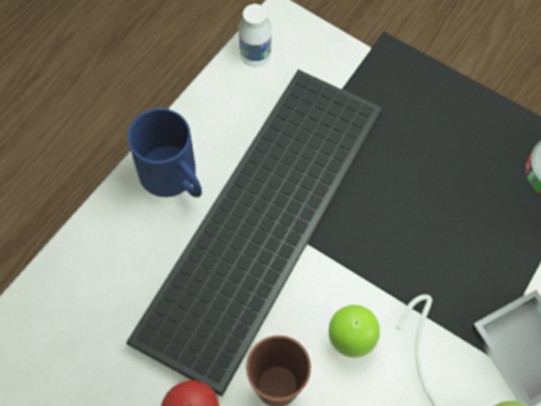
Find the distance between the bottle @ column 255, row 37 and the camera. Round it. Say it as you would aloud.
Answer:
Forty-five inches
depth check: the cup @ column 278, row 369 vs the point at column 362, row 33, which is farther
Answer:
The point at column 362, row 33
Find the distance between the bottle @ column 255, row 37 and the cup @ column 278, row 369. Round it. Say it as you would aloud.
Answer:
Seventeen inches
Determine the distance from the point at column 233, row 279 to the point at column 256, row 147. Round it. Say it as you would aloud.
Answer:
Seven inches
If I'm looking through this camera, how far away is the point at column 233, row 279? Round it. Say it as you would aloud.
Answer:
Forty-two inches
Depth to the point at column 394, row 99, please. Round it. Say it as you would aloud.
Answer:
Forty-seven inches
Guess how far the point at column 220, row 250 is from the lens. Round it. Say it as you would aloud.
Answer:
Forty-two inches
